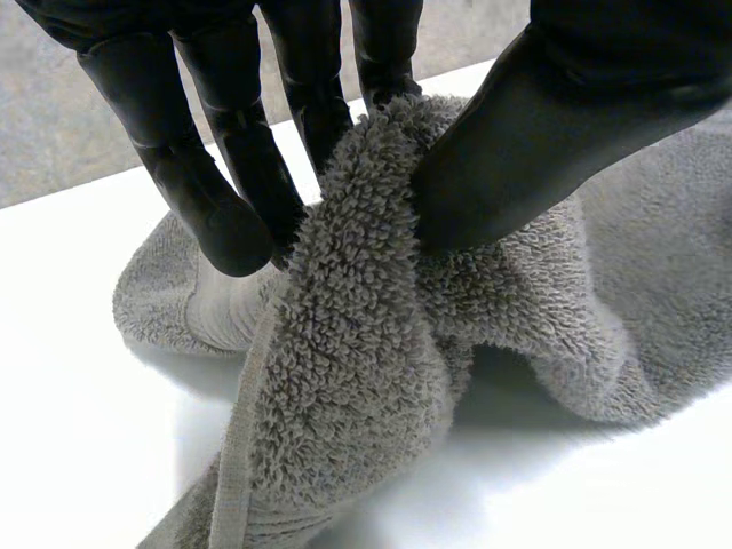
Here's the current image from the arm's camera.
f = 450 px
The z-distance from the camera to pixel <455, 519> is 220 mm.
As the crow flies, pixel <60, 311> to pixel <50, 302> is 23 mm.
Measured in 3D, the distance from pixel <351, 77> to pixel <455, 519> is 716 mm.
